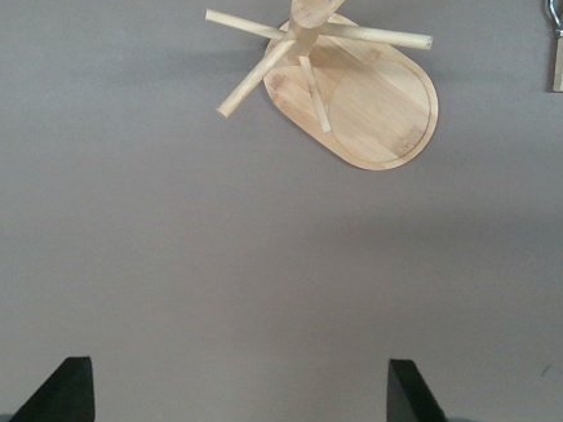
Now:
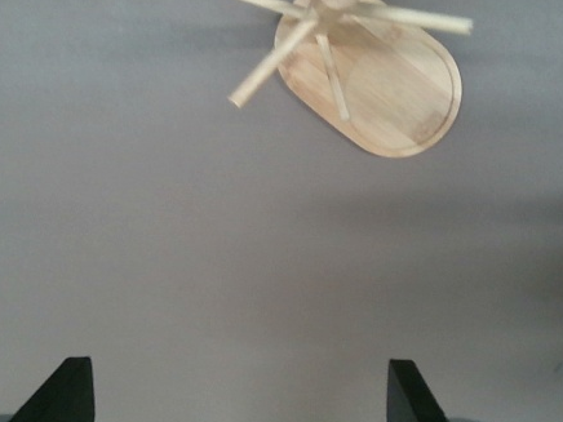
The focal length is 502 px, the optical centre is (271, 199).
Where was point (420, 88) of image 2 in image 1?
[399, 105]
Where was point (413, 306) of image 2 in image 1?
[402, 313]
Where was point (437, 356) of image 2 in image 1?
[427, 362]
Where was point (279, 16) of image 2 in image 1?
[267, 41]
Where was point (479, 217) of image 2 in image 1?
[461, 225]
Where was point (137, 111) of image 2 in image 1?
[136, 132]
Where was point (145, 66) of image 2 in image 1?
[143, 90]
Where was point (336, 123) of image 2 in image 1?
[322, 139]
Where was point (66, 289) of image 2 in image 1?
[68, 303]
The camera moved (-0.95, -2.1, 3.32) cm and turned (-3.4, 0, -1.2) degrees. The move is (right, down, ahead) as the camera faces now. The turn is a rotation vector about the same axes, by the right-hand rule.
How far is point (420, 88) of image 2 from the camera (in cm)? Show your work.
Same point in image 1: (399, 105)
Lens distortion: small
Without the rotation = (399, 105) rotated by (3.4, 0, 1.2) degrees = (403, 77)
Disparity in x = 403 − 420 = -17 px
Pixels from centre = 403 − 271 = 132 px
Depth = (focal length × move right − pixels from centre × move ahead) ÷ disparity = (502 × (-0.95) − 132 × 3.32) ÷ (-17) = (-476.9 − 438.24) ÷ (-17) = -915.14 ÷ (-17) = 53.8 cm
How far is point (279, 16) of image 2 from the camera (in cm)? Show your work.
Same point in image 1: (267, 41)
Lens distortion: small
Without the rotation = (267, 41) rotated by (3.4, 0, 1.2) degrees = (271, 8)
Disparity in x = 271 − 279 = -8 px, too small to triangulate
Depth by eye ≈ 53.9 cm
